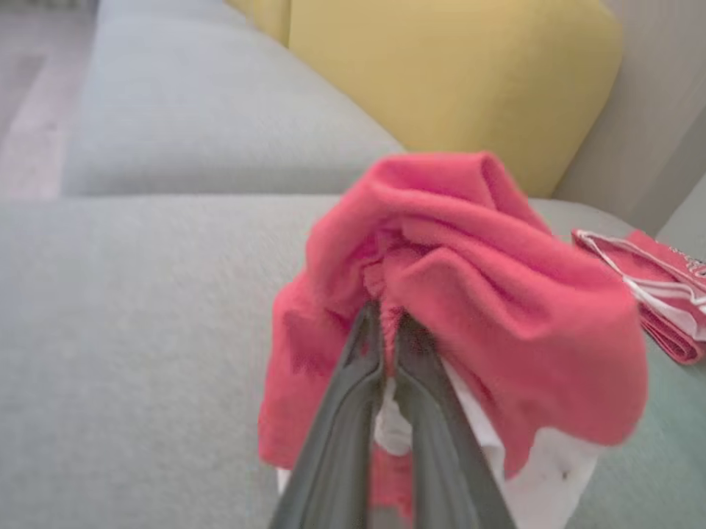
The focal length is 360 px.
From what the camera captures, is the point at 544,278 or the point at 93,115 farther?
the point at 93,115

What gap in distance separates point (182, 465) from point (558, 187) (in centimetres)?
89.3

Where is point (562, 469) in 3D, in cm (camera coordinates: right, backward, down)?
(7.2, -11.2, 7.0)

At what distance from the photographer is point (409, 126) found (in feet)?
2.599

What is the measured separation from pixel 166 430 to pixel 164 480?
0.024 metres

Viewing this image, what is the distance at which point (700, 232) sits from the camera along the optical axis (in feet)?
2.462

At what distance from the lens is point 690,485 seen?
0.215m

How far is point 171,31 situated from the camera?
3.200 ft

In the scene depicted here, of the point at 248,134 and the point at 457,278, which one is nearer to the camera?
the point at 457,278

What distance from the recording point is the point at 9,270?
9.84 inches

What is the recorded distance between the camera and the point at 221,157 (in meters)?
0.528

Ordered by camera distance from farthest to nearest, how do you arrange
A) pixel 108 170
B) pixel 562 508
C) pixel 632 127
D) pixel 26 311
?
pixel 632 127 → pixel 108 170 → pixel 26 311 → pixel 562 508

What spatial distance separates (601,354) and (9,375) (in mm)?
266

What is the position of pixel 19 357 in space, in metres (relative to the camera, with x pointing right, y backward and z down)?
(-0.180, -0.201, 0.050)

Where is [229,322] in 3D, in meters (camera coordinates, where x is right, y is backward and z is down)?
(-0.081, -0.243, 0.039)

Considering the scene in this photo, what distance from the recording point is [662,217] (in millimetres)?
782

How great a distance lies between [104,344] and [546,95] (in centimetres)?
70.6

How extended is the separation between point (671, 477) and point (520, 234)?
27.0 centimetres

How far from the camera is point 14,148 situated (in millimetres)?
1079

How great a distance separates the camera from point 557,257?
3.51 inches

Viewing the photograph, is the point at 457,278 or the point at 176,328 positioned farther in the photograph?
the point at 176,328

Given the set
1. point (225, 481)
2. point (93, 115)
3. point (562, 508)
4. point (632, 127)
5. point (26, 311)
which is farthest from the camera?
point (632, 127)

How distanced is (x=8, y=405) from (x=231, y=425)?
0.107 meters
